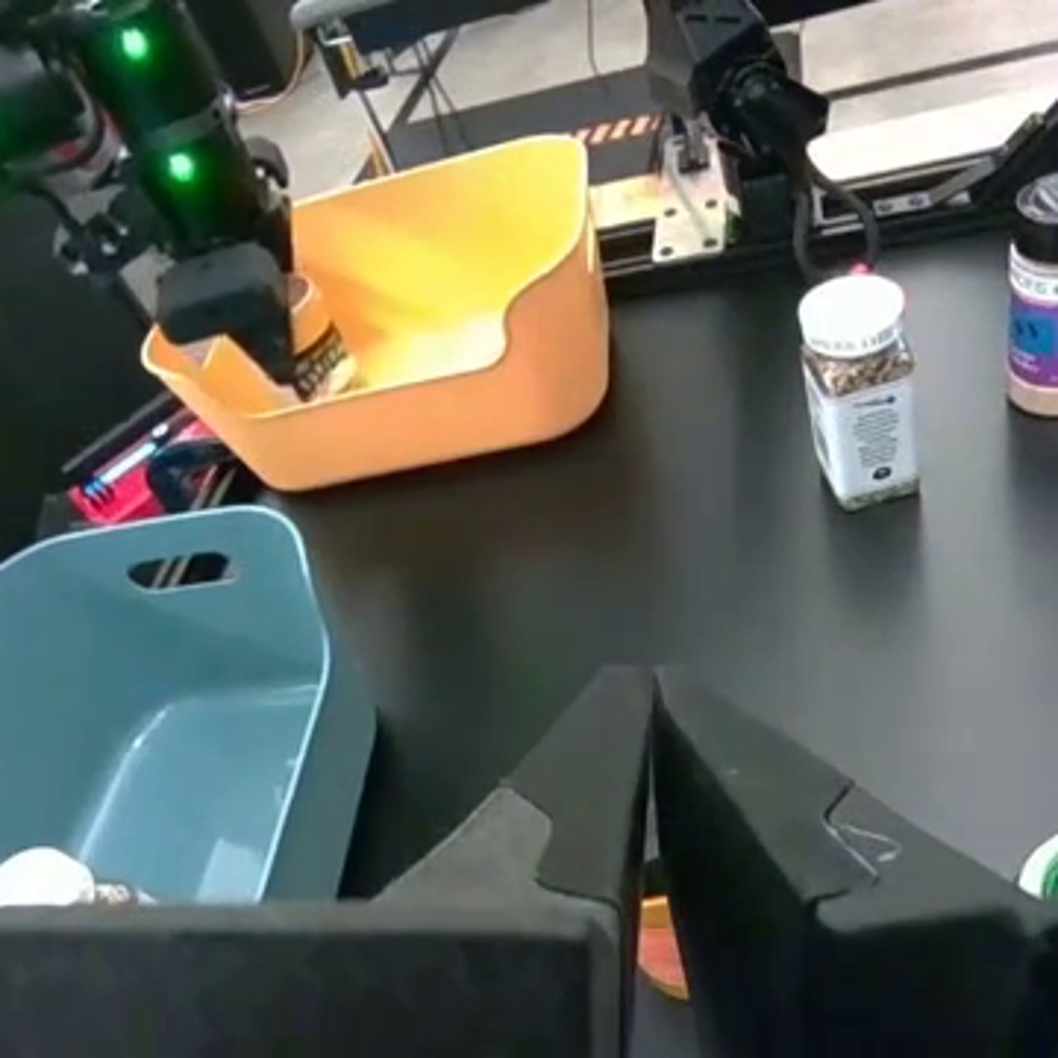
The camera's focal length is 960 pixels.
1. To move the white-lidded spice jar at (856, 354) closer to the middle of the picture, which way would it have to go, left or right?
Left.
2. Looking at this photo's reflection in a mirror, which side of the picture is the white-lidded spice jar on, left or right?
Left.
